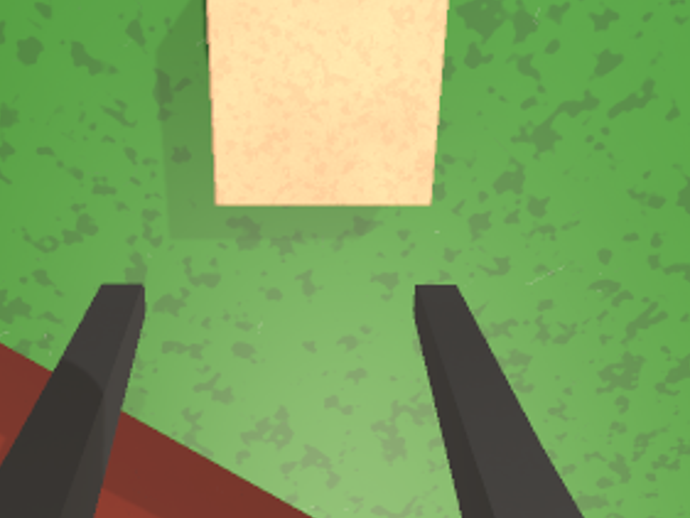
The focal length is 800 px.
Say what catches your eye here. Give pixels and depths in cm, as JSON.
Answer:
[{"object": "box", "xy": [325, 82], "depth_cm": 22.4}]

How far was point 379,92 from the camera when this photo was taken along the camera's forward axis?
226 mm

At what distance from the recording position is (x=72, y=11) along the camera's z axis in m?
0.246

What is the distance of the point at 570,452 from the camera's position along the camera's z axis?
349 mm

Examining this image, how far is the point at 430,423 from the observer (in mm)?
337

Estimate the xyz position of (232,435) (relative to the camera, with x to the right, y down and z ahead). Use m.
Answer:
(-0.048, 0.073, 0.335)

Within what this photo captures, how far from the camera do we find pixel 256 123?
0.751ft

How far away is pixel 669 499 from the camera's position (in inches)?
14.39

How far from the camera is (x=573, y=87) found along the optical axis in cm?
26.9

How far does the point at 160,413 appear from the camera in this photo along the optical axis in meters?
0.327
